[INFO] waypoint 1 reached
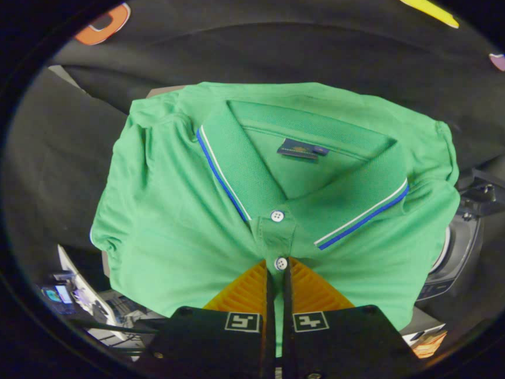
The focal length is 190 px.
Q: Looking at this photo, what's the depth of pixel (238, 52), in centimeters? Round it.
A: around 42 cm
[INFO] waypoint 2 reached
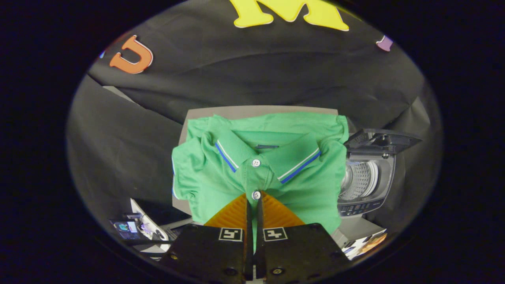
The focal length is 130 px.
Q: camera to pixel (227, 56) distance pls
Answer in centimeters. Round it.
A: around 40 cm
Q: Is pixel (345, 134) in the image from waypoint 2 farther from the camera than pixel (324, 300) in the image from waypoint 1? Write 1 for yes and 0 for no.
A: 1
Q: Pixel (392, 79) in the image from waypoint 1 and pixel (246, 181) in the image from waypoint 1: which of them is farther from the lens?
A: pixel (392, 79) in the image from waypoint 1
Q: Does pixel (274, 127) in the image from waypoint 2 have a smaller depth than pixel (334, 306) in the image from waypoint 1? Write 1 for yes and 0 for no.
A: 0
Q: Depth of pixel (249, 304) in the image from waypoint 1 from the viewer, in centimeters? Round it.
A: around 8 cm
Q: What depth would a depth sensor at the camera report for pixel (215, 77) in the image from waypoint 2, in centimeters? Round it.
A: around 54 cm
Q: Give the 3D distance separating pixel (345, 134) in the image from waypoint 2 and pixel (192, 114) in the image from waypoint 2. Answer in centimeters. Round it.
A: around 40 cm
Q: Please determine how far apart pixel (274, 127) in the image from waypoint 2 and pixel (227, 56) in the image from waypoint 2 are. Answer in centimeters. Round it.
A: around 47 cm
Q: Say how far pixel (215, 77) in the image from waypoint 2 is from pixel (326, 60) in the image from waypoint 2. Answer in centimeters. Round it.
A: around 54 cm
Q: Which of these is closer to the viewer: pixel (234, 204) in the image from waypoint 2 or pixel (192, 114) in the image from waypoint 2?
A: pixel (234, 204) in the image from waypoint 2
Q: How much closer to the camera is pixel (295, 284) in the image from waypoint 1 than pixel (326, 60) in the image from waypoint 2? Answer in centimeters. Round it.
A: 27 cm
